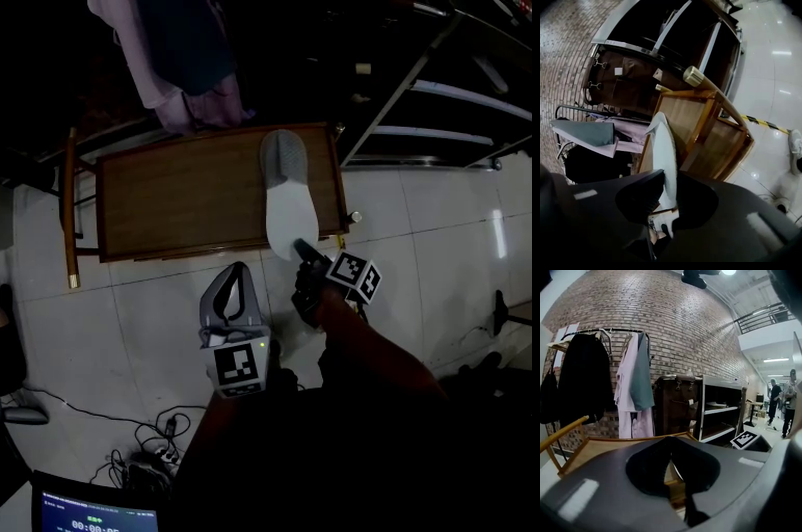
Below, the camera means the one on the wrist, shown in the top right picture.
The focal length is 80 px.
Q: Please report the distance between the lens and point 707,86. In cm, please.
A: 9.7 centimetres
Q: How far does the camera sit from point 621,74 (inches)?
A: 9.8 inches
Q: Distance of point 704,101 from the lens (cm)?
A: 11.5 centimetres
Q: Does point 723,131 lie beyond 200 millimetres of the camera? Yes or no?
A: yes
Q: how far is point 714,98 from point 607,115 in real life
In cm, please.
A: 64.9 centimetres
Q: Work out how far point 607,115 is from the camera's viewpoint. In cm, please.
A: 46.8 centimetres
